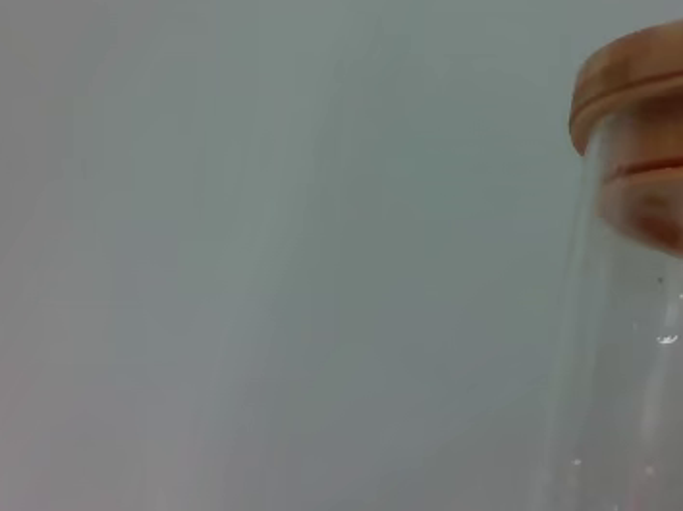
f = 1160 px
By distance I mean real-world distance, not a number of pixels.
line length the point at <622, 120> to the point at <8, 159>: 9.3 inches.
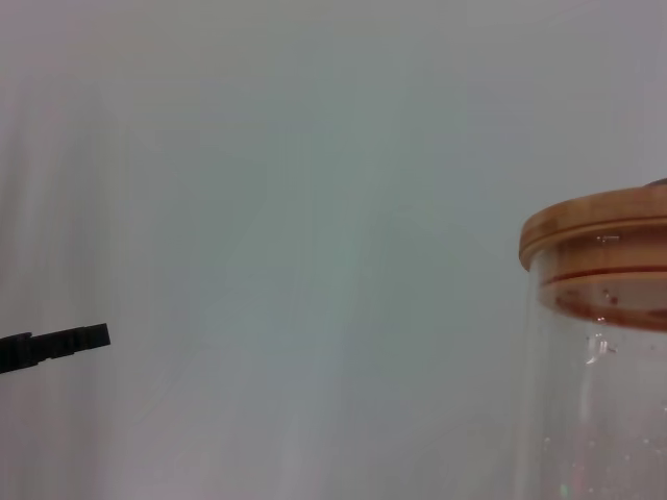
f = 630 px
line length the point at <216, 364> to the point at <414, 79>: 9.7 inches.
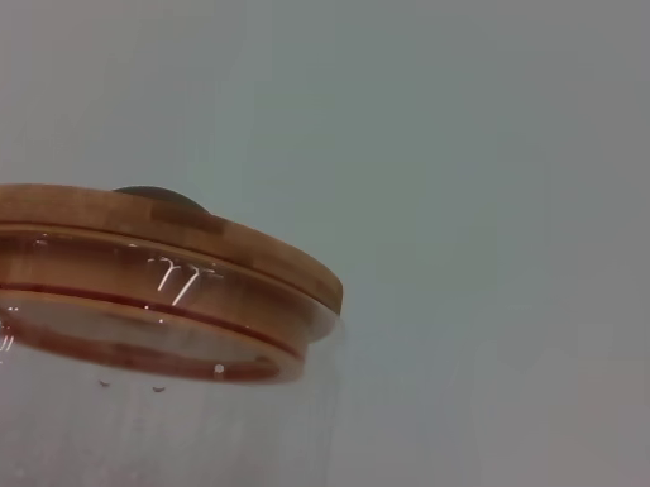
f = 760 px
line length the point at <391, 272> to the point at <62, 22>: 9.1 inches.
